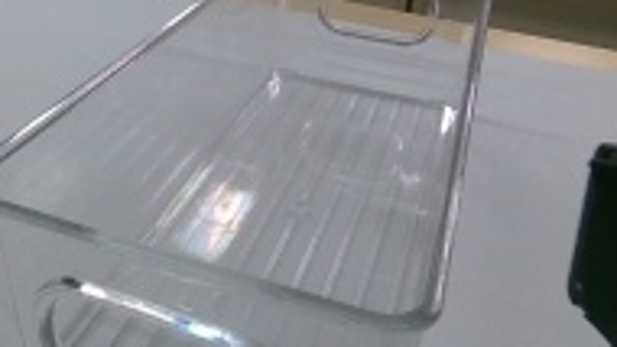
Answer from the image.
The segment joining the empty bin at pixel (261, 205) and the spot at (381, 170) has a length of 0.060 m.
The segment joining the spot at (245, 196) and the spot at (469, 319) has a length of 0.093 m.
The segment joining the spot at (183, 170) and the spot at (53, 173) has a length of 0.102 m.
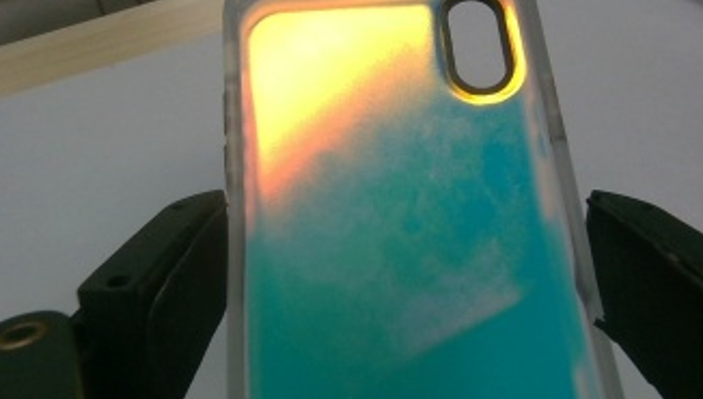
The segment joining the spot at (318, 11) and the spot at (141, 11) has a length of 0.324 m.
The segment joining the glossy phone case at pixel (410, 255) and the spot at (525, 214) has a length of 0.022 m.
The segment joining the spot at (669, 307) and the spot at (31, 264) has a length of 0.230 m.
